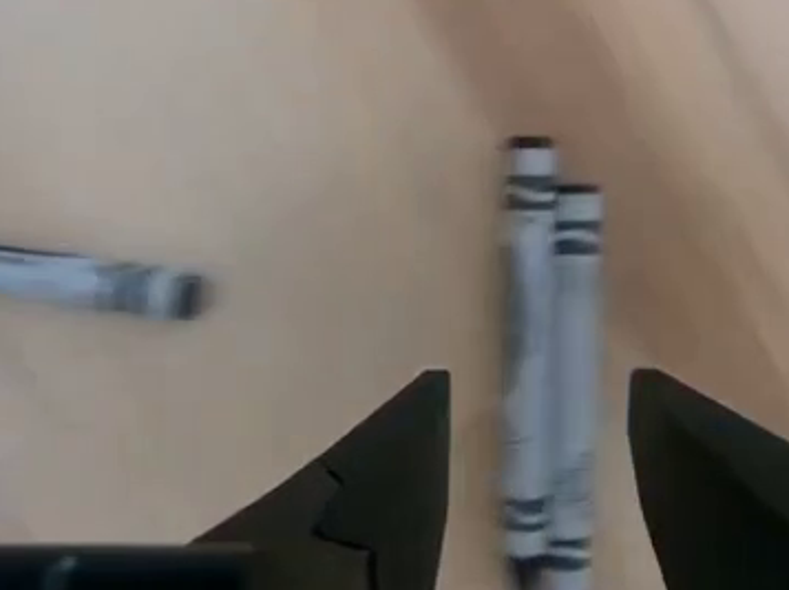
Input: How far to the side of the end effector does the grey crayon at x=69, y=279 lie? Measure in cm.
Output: 8.4 left
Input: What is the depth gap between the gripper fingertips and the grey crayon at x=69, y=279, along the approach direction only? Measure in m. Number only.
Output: 0.023
